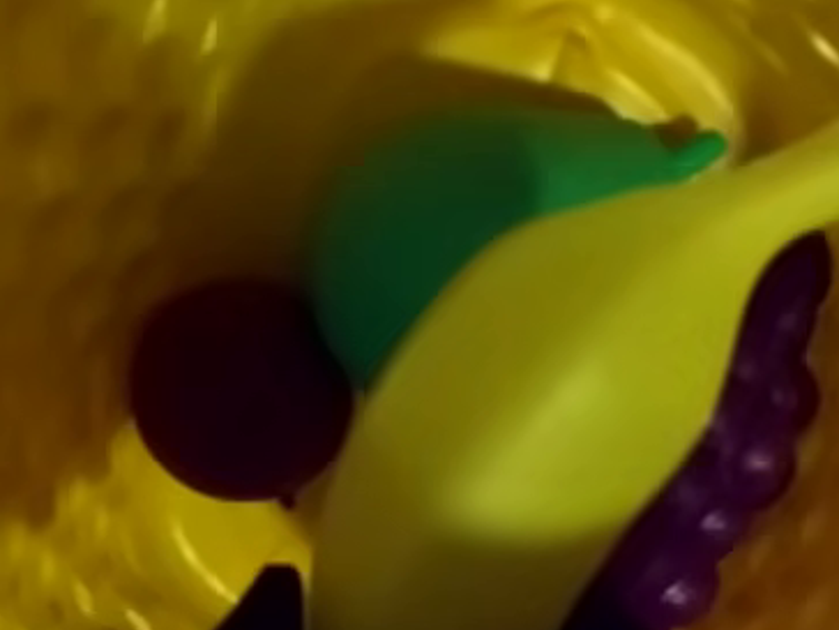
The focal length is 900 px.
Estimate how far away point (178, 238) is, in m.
0.18
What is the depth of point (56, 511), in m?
0.17
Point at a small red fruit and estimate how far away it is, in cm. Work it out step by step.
Position in the image: (236, 388)
Opposite edges: (180, 291), (293, 498)
Apparent span = sqrt((293 - 180)^2 + (498 - 291)^2) = 236 px
True span ≈ 5.0 cm
Depth = focal length * true span / apparent span = 900 * 5.0 / 236 = 19.1 cm
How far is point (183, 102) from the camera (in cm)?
16.4
